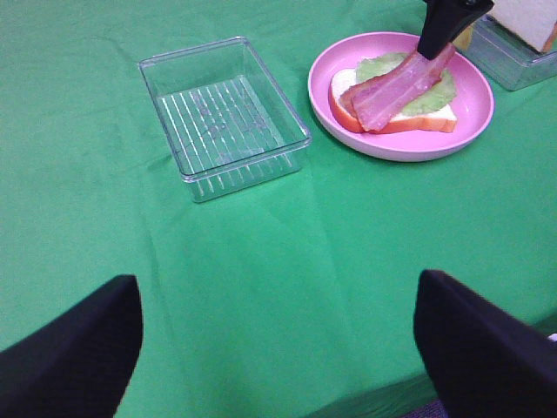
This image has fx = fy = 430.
1. Of the two, the point at (332, 171) and the point at (479, 306), which one is farther back?
The point at (332, 171), I'd say.
2. How far is the point at (479, 306) located from the point at (533, 300) in centimetres?
~33.8 centimetres
3. The point at (419, 317) is it farther from camera than the point at (154, 144)?
no
4. Are the camera and the point at (264, 141) separated by more than 90 centimetres?
no
5. From the camera, how far is the point at (533, 300) in centimetres?
That's 37.5 centimetres.
6. how far apart the point at (419, 317) and the point at (264, 141)
Answer in centimetres.
I get 37.9 centimetres.
